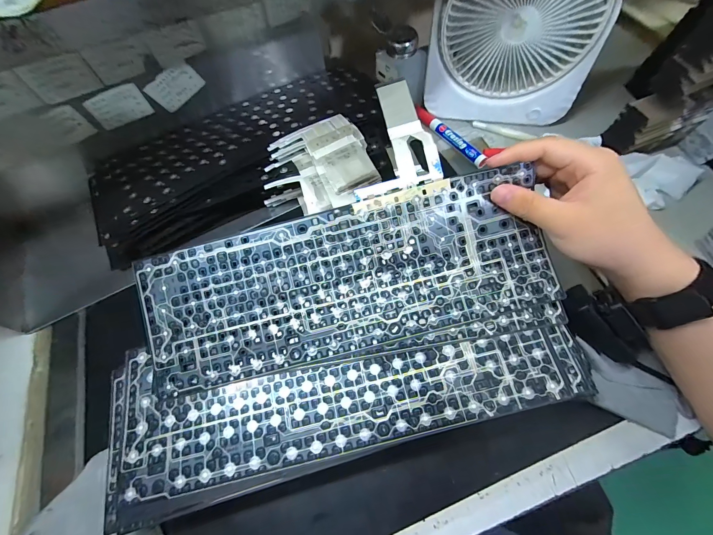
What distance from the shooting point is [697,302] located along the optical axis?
8.47 inches

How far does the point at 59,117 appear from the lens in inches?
14.03

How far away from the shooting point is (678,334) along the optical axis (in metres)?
0.238

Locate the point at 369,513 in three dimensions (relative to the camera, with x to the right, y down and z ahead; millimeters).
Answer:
(10, 195, 249)

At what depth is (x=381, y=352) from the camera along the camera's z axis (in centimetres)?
25.8

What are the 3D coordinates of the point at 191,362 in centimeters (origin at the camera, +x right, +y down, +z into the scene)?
(-13.9, 8.0, 26.5)

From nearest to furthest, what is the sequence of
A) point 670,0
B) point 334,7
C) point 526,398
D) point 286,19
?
point 526,398
point 286,19
point 334,7
point 670,0

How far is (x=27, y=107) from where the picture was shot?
331mm

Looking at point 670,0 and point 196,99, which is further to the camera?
point 670,0

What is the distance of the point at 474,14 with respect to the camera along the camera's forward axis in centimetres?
34.8

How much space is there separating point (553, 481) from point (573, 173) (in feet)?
0.809

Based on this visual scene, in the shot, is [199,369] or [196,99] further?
[196,99]

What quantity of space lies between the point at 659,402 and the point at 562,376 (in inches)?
4.69

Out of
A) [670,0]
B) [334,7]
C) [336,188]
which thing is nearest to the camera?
[336,188]

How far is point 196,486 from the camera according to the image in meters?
0.234

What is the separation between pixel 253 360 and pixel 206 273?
8.5cm

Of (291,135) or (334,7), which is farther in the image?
(334,7)

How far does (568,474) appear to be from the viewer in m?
0.259

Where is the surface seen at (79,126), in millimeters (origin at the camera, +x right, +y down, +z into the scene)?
(-330, -168, 374)

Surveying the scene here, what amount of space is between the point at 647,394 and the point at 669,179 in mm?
253

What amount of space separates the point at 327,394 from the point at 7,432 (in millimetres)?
325

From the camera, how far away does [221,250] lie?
0.886ft

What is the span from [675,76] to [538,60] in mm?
133
